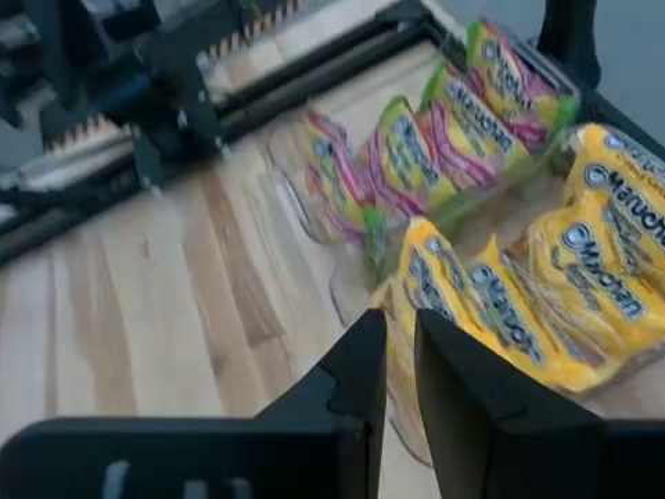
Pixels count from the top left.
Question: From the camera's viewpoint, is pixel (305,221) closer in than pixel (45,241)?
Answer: Yes

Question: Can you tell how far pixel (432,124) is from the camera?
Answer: About 45.3 cm

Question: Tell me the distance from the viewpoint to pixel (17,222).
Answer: About 64.1 cm

